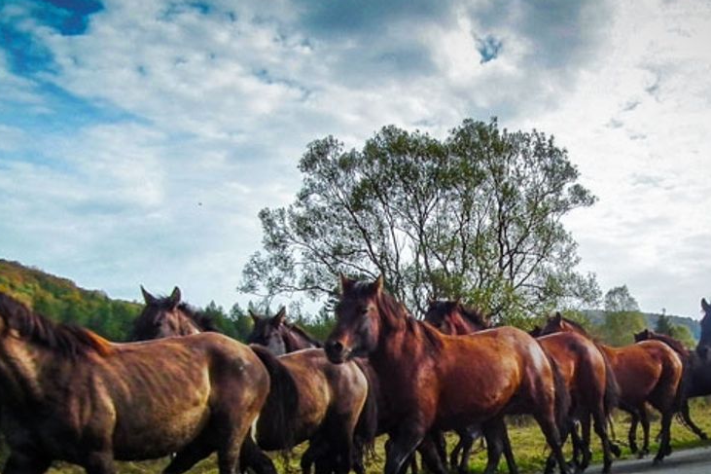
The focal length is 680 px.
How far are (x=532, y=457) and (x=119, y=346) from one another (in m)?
10.9

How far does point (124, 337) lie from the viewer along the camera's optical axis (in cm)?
1176

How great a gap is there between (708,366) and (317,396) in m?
10.4

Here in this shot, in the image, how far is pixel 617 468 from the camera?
13.2 meters

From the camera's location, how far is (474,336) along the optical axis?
379 inches

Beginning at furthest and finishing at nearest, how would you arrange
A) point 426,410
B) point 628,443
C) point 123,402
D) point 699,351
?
point 628,443
point 699,351
point 426,410
point 123,402

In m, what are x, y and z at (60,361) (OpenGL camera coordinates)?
(-2.53, -1.07, -5.71)

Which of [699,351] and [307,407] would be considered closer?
[307,407]

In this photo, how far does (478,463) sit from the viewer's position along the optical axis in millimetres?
14312

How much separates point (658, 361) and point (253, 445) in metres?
12.2

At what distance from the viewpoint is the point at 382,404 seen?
9.11 meters

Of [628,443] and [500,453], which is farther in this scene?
[628,443]

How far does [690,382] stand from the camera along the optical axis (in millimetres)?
16344

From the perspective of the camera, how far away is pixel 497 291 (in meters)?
29.7

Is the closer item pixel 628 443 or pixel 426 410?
pixel 426 410

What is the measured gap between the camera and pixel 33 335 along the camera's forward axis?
225 inches

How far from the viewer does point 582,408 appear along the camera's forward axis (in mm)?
12894

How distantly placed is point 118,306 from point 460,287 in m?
42.4

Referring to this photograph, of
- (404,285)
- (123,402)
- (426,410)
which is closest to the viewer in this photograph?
(123,402)

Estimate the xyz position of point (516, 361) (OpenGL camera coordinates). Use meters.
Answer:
(2.27, -1.76, -9.50)

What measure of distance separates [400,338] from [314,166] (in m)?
25.6

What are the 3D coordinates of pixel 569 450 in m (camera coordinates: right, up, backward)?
(5.37, -5.37, -16.98)

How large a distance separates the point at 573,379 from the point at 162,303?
7.31 m
